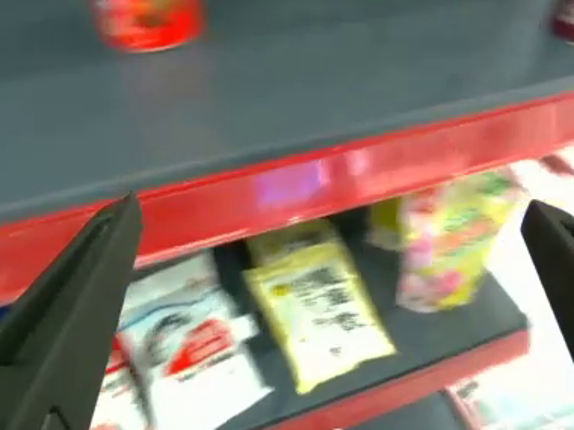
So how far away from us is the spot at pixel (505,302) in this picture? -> 70.0 cm.
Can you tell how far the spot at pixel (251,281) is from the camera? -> 69.2 cm.
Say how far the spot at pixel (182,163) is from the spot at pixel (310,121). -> 8.0 cm.
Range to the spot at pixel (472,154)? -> 31.8 cm.
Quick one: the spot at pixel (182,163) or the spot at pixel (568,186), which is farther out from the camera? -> The spot at pixel (568,186).
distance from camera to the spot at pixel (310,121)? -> 29.9 cm.
